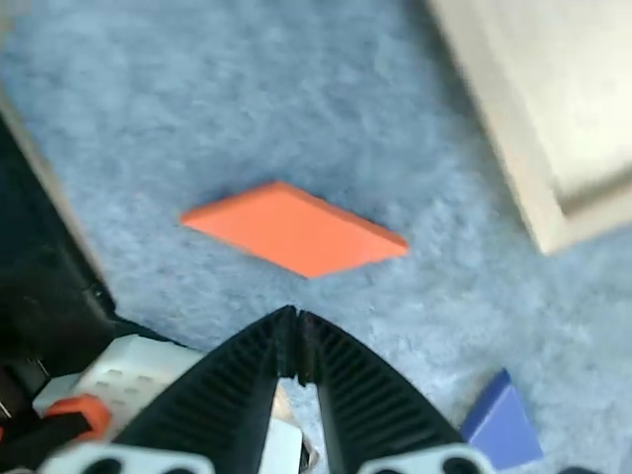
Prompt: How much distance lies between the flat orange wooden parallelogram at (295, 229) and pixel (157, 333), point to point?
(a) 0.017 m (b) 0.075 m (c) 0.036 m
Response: (b) 0.075 m

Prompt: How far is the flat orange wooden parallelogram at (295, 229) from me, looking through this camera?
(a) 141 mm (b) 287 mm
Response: (a) 141 mm

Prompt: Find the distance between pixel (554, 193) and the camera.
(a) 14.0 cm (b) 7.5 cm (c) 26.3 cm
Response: (a) 14.0 cm

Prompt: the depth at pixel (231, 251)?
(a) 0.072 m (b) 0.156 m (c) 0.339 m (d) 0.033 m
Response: (b) 0.156 m

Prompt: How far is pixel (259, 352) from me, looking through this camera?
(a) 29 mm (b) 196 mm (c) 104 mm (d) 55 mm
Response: (c) 104 mm

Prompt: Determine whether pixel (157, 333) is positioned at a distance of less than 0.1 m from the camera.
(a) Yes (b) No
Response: (b) No

